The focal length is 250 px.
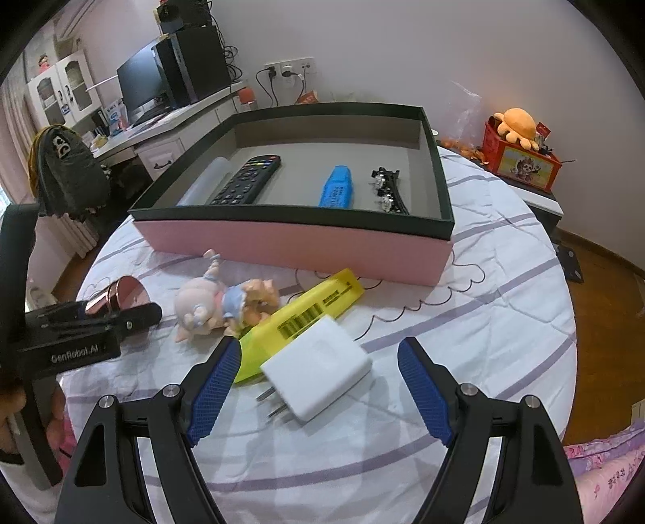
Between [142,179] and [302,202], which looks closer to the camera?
[302,202]

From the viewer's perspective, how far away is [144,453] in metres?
0.109

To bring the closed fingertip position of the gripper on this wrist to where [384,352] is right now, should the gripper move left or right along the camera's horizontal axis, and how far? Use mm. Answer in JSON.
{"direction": "right", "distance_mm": 39}

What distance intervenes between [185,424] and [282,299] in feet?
0.391

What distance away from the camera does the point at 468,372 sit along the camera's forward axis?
0.122 metres

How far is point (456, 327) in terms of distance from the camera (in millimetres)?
141

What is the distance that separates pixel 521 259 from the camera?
0.160m

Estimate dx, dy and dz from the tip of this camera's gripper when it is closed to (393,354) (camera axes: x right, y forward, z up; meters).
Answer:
(0.044, 0.010, -0.010)

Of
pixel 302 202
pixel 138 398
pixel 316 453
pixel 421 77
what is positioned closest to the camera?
pixel 316 453

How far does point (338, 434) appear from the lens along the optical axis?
0.116 meters

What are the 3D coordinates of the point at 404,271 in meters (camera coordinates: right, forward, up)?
(0.057, 0.158, 0.003)

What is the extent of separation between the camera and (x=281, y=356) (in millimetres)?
130

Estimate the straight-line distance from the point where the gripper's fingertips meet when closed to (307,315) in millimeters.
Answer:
25

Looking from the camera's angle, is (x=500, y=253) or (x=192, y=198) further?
(x=192, y=198)

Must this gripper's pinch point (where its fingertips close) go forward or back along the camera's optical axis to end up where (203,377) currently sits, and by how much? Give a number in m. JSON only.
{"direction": "back", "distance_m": 0.049}

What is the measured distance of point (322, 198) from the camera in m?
0.211

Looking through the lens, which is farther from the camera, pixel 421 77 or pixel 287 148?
pixel 421 77

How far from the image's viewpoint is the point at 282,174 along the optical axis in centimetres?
26.7

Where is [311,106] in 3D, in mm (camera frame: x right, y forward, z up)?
(-9, 280, 230)

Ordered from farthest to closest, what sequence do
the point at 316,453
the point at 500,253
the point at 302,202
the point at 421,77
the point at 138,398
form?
1. the point at 421,77
2. the point at 302,202
3. the point at 500,253
4. the point at 138,398
5. the point at 316,453

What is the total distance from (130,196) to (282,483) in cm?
153.6

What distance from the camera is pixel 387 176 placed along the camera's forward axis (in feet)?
0.709

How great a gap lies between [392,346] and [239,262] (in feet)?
0.448

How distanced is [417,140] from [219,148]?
0.888 feet

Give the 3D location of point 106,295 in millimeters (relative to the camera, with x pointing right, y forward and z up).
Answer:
(-167, 143, -15)

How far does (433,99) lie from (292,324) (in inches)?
43.09

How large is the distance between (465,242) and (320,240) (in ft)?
0.404
